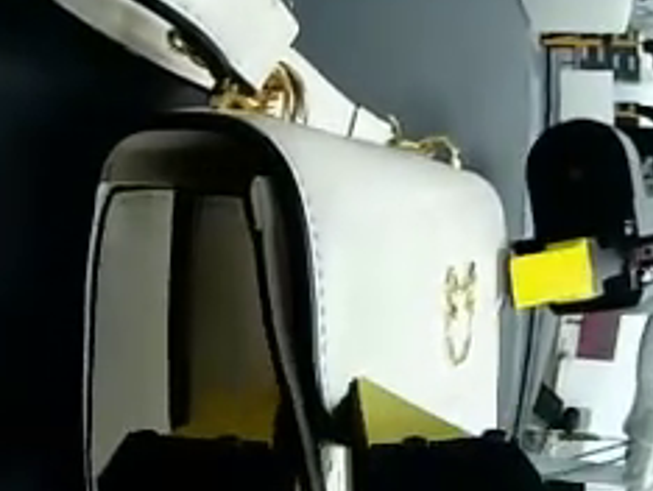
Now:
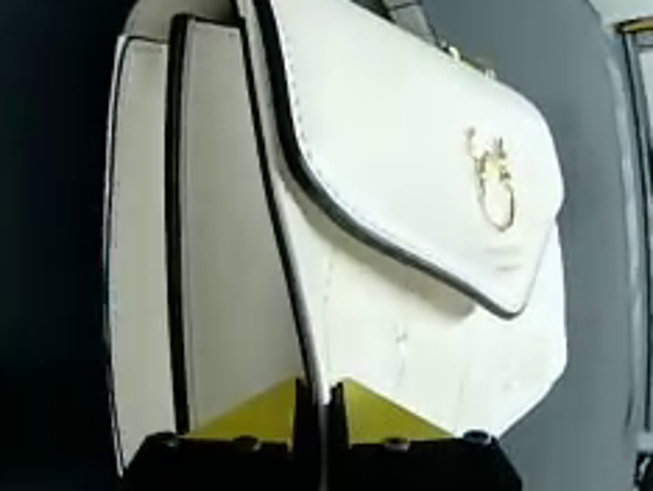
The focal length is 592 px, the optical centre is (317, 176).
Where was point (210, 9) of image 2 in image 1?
moved
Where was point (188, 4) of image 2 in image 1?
moved
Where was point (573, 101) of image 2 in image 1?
[483, 115]
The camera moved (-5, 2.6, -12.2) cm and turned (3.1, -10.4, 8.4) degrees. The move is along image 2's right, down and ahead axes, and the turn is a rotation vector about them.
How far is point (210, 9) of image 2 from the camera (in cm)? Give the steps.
In image 1: it moved, so can't triangulate
Depth ≈ 13.2 cm
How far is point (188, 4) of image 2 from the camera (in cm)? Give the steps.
In image 1: it moved, so can't triangulate
Depth ≈ 13.3 cm
